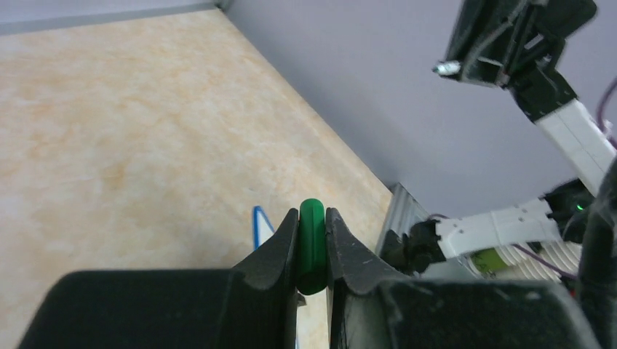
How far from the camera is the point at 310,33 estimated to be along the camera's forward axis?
84.4cm

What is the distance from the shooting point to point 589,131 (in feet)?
1.38

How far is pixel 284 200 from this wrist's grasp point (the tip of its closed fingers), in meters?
0.48

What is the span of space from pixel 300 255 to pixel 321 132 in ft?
2.42

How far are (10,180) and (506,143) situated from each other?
3.146 feet

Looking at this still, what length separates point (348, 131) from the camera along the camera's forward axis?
0.94 metres

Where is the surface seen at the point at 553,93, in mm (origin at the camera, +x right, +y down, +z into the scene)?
(304, -103, 394)

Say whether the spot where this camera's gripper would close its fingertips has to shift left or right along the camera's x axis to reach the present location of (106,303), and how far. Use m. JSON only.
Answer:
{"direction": "left", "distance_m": 0.021}

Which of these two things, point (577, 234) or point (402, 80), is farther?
point (402, 80)

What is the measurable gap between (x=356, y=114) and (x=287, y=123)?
242 mm

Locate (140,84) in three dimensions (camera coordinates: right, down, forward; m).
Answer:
(-0.304, -0.157, 0.546)

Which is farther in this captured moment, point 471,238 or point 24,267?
point 471,238

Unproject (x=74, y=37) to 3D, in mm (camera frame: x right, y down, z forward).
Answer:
(-393, -225, 511)

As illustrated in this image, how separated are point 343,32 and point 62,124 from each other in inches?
25.35

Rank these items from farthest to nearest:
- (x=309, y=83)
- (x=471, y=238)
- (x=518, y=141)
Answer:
(x=309, y=83) → (x=518, y=141) → (x=471, y=238)

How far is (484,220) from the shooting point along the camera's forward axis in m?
0.59

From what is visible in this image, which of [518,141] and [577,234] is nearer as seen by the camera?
[577,234]

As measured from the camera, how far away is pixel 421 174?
0.93 metres

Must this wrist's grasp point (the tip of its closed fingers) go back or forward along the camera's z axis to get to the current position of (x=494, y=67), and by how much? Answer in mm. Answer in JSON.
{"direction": "forward", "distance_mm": 181}

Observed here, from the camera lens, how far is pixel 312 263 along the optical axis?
0.11 metres

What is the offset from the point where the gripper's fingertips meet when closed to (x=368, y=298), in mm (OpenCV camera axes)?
(7, -2, -107)

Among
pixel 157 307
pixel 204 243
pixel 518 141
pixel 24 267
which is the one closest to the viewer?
pixel 157 307

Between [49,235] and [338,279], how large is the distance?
1.386ft

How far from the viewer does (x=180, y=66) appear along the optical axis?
2.074 ft

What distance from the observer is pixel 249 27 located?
2.941 feet

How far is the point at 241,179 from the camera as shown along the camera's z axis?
583 millimetres

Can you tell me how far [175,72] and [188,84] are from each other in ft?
0.11
